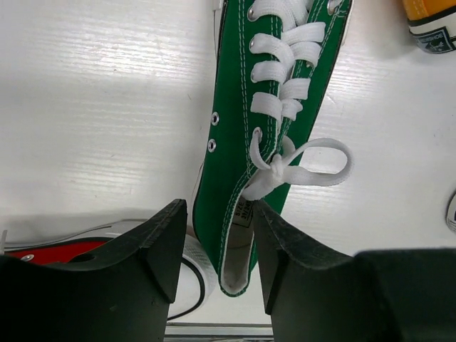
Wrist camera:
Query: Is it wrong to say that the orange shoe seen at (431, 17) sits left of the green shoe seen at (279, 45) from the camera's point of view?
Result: yes
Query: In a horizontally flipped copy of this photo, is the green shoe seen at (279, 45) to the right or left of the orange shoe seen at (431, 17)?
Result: right
